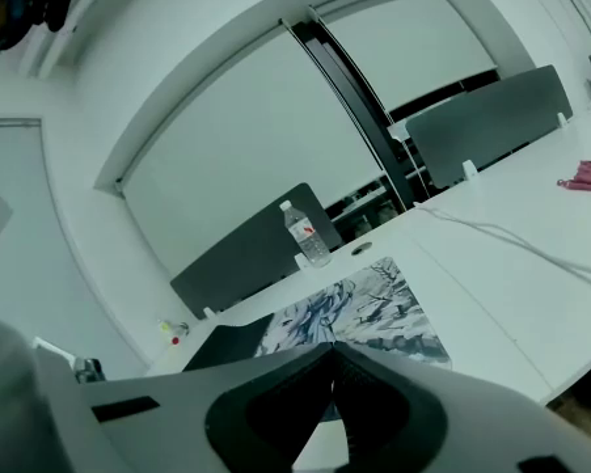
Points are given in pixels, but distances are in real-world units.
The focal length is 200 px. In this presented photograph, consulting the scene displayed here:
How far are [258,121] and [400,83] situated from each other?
2.096 feet

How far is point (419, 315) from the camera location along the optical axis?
201 millimetres

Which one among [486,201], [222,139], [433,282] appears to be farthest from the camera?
[222,139]

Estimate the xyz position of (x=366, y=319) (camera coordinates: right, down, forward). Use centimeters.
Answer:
(10.0, 12.2, 26.2)

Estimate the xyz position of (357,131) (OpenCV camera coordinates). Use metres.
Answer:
(0.233, -0.426, 0.716)

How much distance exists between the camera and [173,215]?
100.0 cm

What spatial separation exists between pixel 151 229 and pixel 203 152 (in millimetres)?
562

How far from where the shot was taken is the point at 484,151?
1.435 ft

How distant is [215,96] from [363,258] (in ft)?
3.135

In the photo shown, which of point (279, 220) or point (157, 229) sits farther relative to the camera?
point (157, 229)

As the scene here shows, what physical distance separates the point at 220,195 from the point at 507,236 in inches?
38.95

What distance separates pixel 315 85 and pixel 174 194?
83.5cm

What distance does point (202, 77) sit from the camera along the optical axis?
799 millimetres

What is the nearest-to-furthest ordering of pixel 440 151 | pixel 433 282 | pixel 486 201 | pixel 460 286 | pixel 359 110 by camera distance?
pixel 460 286 → pixel 433 282 → pixel 486 201 → pixel 440 151 → pixel 359 110

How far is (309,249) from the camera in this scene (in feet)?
1.960

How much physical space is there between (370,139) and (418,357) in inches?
30.90

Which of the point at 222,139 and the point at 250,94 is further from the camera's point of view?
the point at 222,139

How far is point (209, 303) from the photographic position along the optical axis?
0.859m

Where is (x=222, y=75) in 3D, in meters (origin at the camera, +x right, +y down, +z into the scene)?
(-0.370, -0.740, 0.779)

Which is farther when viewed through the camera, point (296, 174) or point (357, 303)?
point (296, 174)

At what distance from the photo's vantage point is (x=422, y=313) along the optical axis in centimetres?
20.0

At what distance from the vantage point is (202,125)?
0.851 metres

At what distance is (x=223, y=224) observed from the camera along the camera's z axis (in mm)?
939
